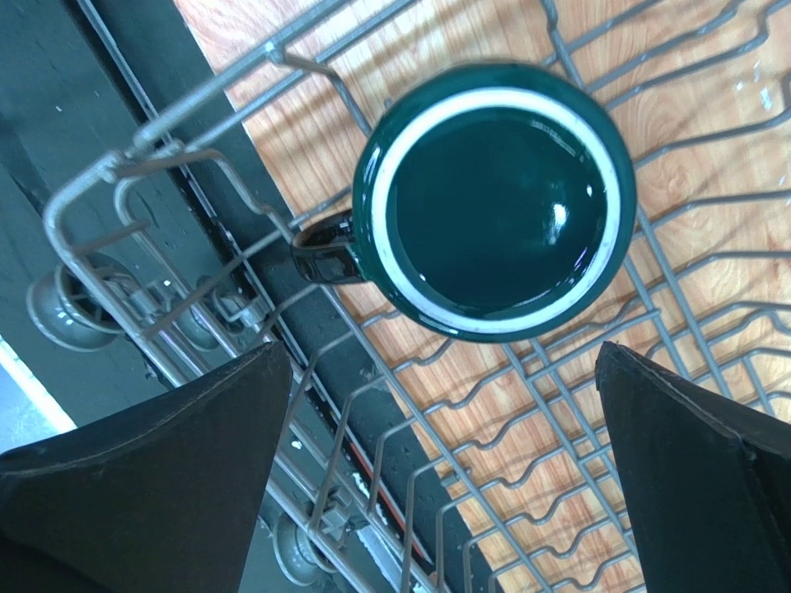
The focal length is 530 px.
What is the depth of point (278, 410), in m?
0.141
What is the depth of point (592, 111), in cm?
13.8
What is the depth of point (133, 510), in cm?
7.6
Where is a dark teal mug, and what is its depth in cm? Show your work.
Pixel: (494, 198)
Edge pixels: (411, 320), (575, 86)
Size in the image = sqrt((575 - 411)^2 + (320 - 86)^2) = 286 px
Real size ≈ 7.9 cm
Distance = focal length * real size / size in the image = 530 * 7.9 / 286 = 14.6 cm
